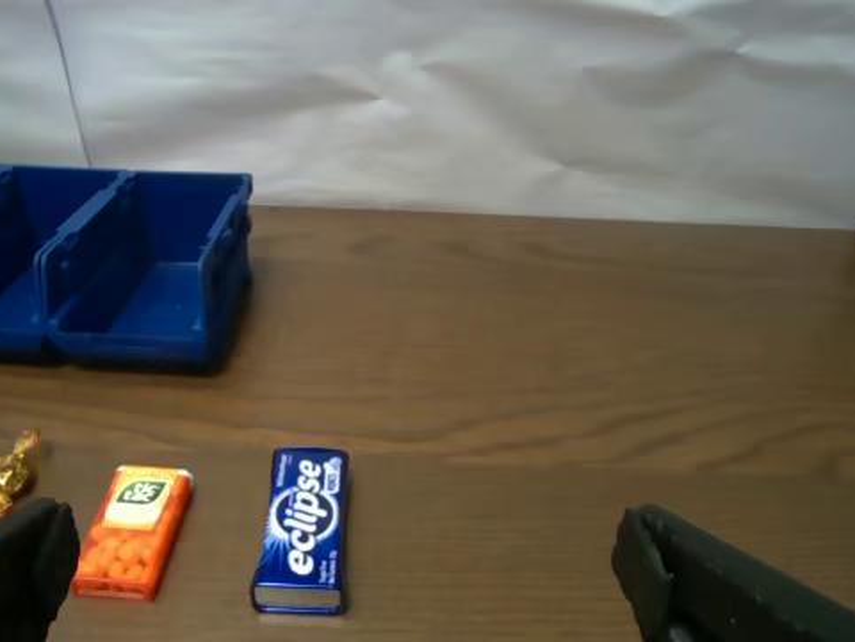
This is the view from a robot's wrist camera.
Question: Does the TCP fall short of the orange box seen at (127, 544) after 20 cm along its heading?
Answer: No

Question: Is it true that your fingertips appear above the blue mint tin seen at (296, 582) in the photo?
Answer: Yes.

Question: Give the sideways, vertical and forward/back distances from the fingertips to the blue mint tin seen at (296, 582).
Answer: 2.5 cm to the left, 13.4 cm down and 8.8 cm forward in the gripper frame.

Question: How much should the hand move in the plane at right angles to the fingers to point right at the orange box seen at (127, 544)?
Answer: 10.3 cm to the left and 13.5 cm down in the gripper's frame.

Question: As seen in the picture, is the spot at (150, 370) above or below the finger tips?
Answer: The spot at (150, 370) appears above the finger tips in the picture.

